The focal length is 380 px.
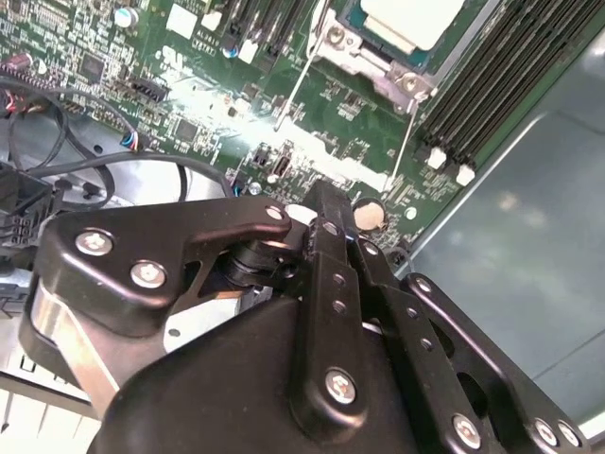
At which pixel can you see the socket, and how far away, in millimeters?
(352, 49), 190 millimeters

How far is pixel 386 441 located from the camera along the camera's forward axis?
0.210 feet

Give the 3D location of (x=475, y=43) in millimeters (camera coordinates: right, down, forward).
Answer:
(90, -94, 191)

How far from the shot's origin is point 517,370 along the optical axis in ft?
0.322

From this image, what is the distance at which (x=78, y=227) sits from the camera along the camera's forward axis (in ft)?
0.230

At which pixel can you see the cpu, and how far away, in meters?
(406, 17), 0.180 meters

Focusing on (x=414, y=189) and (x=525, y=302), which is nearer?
(x=525, y=302)

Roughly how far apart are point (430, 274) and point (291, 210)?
13.0 centimetres

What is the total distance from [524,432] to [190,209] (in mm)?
91

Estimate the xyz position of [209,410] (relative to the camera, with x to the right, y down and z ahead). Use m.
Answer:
(-0.014, 0.027, 0.055)

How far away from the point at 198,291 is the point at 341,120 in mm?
148

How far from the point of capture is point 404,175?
231 mm

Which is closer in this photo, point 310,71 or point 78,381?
point 78,381

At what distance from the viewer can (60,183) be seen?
0.254m

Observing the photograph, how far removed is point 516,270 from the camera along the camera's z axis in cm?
17.1

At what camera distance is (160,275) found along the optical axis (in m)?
0.070

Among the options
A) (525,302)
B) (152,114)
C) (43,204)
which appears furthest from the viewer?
(152,114)

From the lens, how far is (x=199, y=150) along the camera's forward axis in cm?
22.7

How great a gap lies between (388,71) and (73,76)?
174 mm
